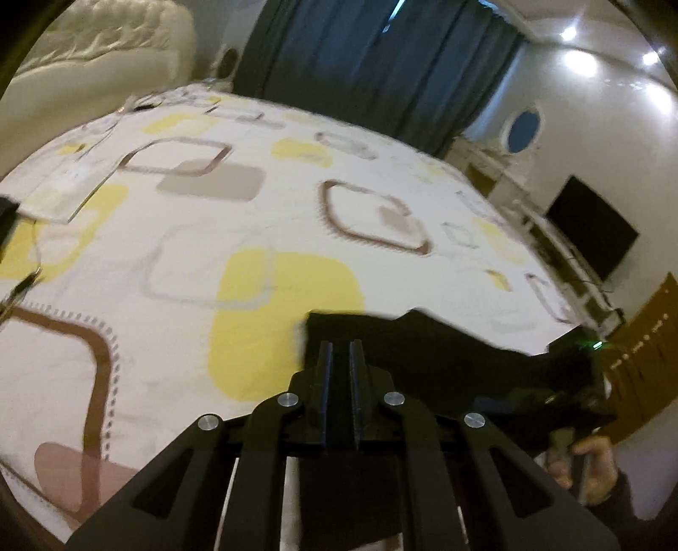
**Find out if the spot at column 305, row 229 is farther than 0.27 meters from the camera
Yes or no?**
Yes.

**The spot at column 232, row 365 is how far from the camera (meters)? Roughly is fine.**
I'd say 0.22 meters.

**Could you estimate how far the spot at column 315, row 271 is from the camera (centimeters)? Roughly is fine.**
Estimated at 35 centimeters.

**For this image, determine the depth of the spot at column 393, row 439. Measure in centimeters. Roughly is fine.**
7 centimeters.

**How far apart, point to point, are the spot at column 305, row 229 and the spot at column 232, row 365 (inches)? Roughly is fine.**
10 inches

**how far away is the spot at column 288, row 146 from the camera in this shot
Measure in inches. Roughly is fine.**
27 inches.

